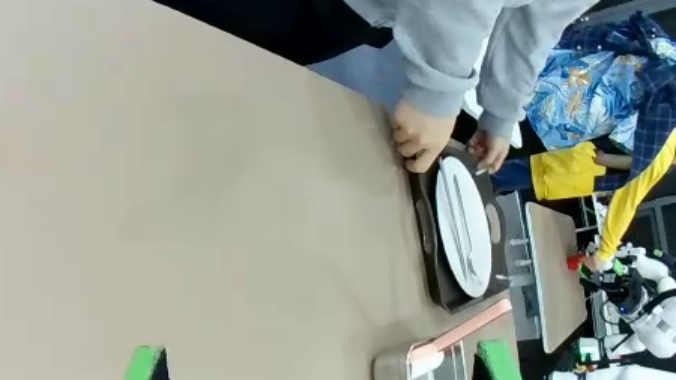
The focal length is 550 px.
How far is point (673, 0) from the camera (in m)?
3.404
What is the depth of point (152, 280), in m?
0.411
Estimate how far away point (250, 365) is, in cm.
47.9
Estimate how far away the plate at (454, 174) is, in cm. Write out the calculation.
Actual size ≈ 25.1 cm
Edges: (452, 158), (475, 296)
Size in the image = √((475 - 452)² + (296 - 158)²) = 140 px
Distance from the camera = focal length · actual size / size in the image = 550 · 25.1 / 140 = 98.6 cm
